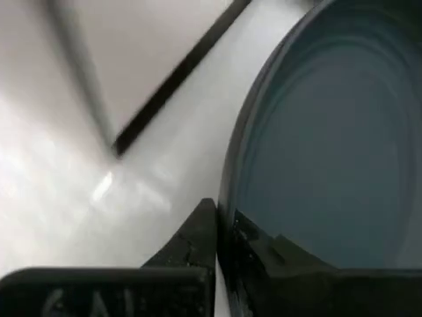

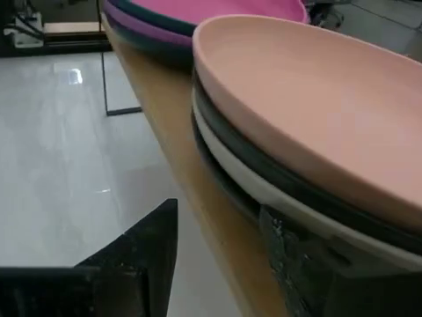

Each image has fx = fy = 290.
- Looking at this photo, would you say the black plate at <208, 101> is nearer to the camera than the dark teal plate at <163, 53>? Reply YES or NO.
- YES.
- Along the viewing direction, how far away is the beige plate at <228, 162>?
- About 4.4 in.
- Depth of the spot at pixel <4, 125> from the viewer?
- About 14.7 in.
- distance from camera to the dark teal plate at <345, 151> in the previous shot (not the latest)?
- About 5.7 in.
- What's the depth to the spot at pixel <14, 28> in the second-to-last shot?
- About 6.9 in.
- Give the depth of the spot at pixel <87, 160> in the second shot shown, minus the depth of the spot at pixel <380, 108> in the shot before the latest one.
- 7.8 in.
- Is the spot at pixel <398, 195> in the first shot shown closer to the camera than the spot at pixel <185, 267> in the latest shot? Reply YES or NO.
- YES.
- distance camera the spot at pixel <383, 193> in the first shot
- About 6.3 in.
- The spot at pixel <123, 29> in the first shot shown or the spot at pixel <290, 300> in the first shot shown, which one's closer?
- The spot at pixel <290, 300> in the first shot shown.
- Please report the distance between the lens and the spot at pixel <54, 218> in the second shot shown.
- About 11.2 in.
